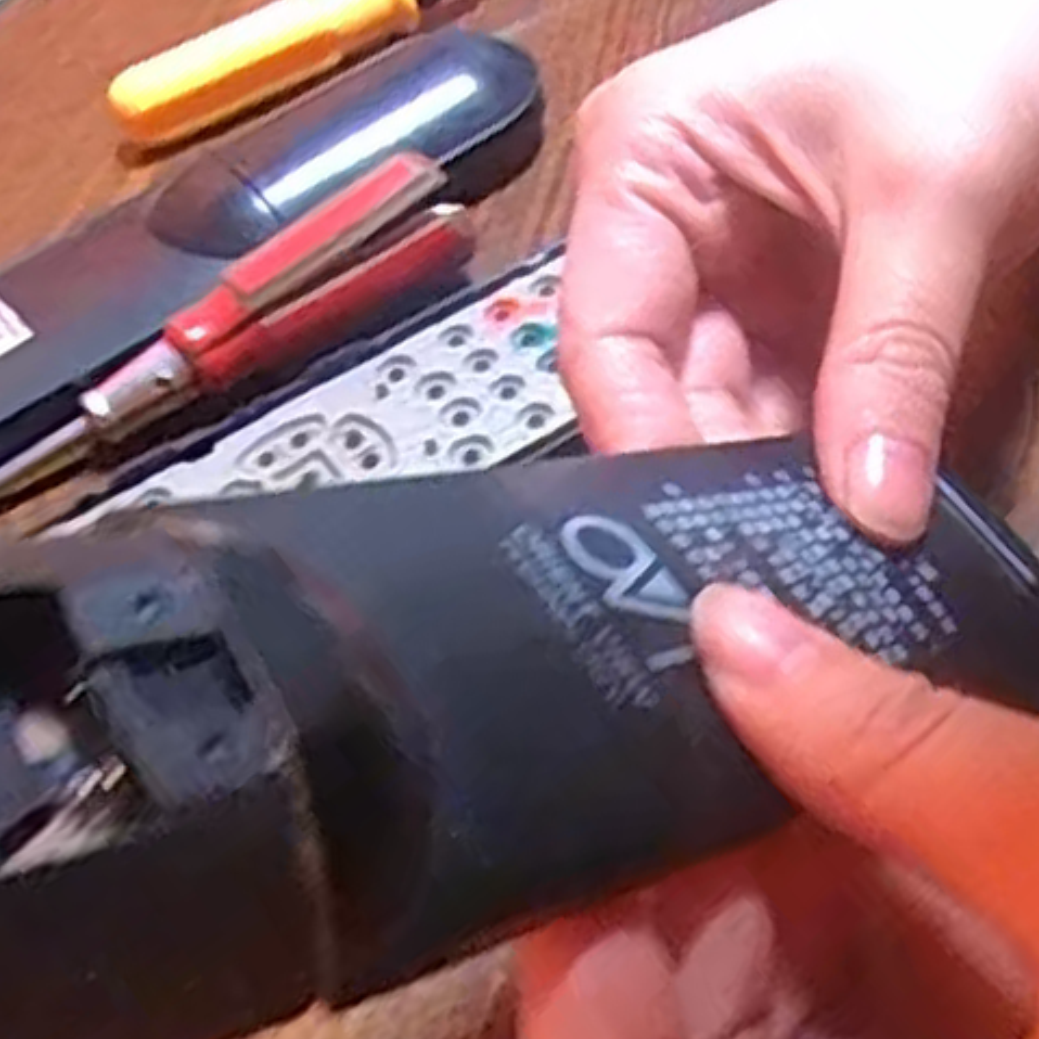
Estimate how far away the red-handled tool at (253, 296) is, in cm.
28.5
